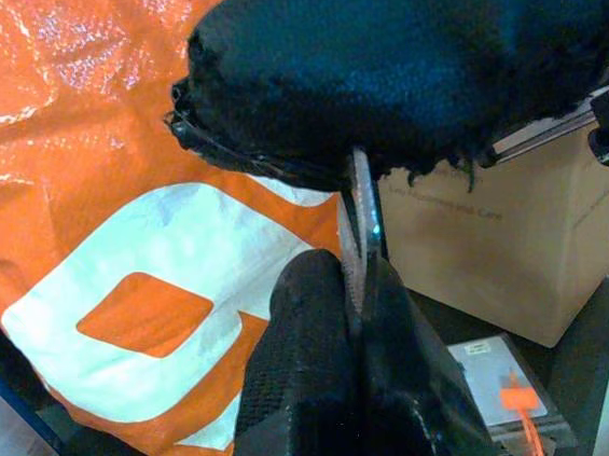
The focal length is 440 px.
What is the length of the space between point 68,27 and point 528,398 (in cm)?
38.0

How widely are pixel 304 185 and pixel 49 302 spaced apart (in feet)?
0.776

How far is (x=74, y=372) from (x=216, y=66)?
0.918 feet

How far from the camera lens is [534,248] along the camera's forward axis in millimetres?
339

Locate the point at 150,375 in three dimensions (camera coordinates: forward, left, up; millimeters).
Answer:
(291, 105, -101)

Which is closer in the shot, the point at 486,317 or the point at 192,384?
the point at 192,384

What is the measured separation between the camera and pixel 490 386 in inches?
13.00

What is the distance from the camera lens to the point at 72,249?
0.248m

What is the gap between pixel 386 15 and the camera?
62mm

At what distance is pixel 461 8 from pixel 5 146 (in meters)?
0.241

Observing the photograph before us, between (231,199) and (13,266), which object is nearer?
(13,266)

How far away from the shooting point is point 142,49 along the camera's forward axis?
0.246m

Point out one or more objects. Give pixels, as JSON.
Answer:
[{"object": "thin silver key", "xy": [364, 225]}]

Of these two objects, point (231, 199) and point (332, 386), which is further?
point (231, 199)

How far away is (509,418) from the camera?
306 mm

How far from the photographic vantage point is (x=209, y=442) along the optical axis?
332 millimetres

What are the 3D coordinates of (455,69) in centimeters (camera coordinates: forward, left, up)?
(6.4, -2.2, 2.3)

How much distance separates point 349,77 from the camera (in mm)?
61
